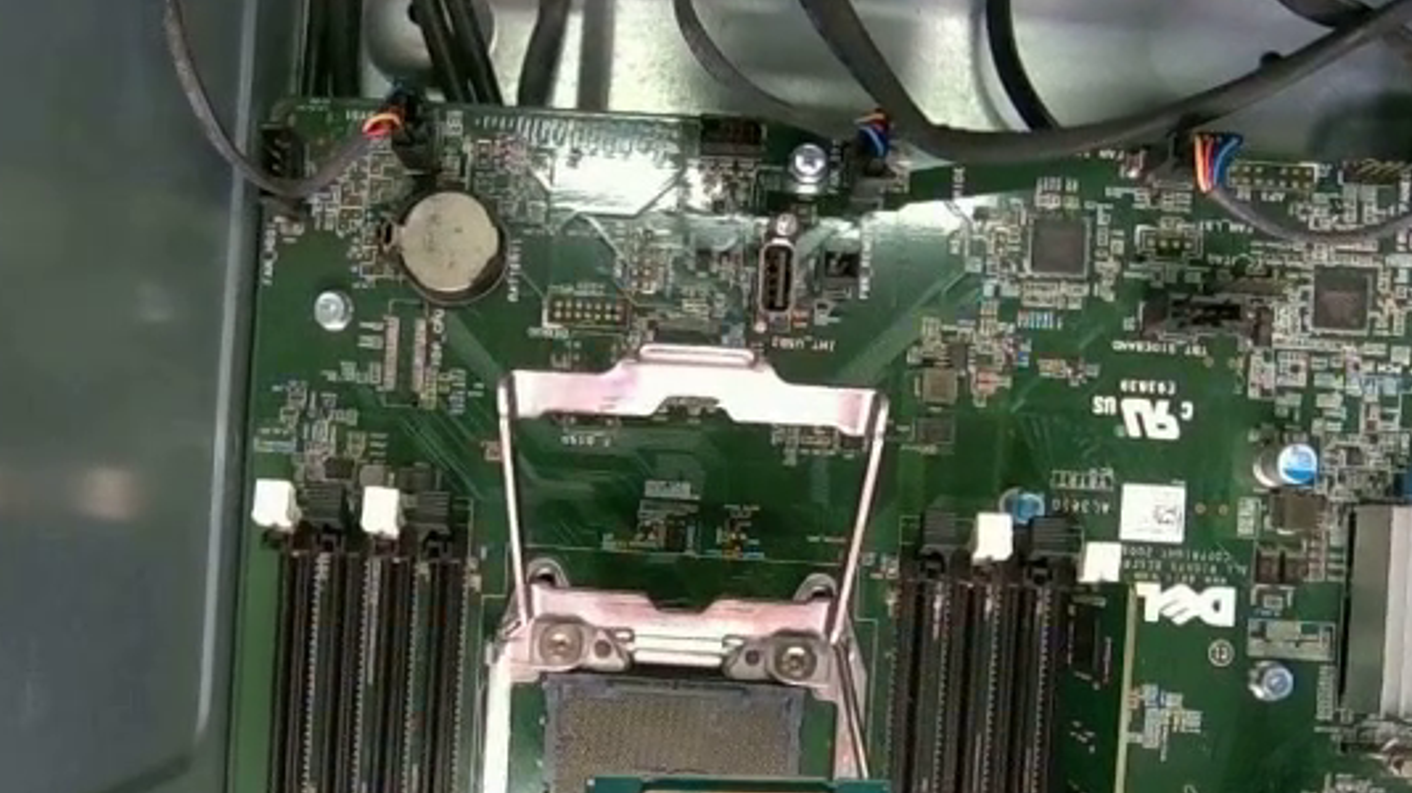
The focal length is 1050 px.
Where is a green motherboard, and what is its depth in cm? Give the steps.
Location: (1117, 421)
Endpoints: (248, 553), (1352, 584)
Apparent span = sqrt((1352 - 248)^2 + (584 - 553)^2) = 1104 px
Physical span: about 22.7 cm
Distance from the camera = focal length * physical span / apparent span = 1050 * 22.7 / 1104 = 21.6 cm
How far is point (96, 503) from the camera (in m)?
0.166
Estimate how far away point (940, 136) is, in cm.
19.5
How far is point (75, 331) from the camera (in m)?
0.157
